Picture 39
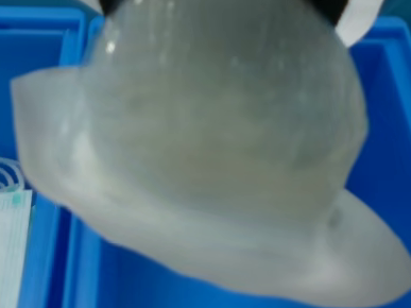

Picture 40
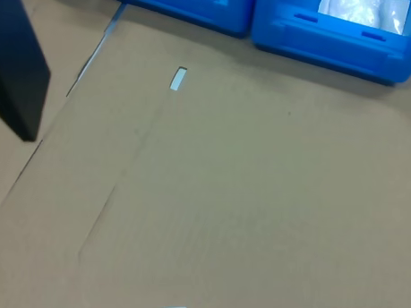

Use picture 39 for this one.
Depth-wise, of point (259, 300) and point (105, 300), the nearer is point (105, 300).
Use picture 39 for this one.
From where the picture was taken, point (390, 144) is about 30.8 cm away.
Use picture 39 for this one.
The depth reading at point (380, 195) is 32.2 cm.
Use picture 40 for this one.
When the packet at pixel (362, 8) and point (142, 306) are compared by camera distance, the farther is the packet at pixel (362, 8).
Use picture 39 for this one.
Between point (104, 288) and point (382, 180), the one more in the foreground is point (104, 288).
